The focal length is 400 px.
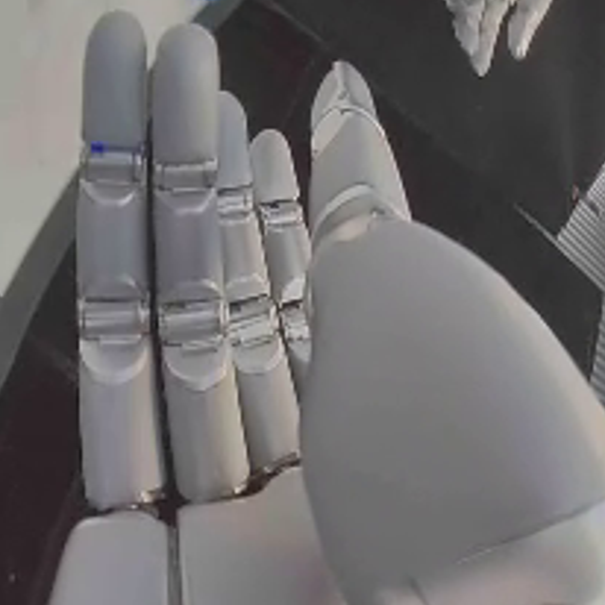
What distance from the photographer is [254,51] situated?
850 millimetres

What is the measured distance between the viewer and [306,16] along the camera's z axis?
818mm

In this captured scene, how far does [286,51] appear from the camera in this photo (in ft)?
2.869

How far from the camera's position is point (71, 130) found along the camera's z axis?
0.224m

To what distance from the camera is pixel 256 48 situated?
85.2 centimetres

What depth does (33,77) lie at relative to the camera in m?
0.162

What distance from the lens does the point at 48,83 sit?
0.176 m
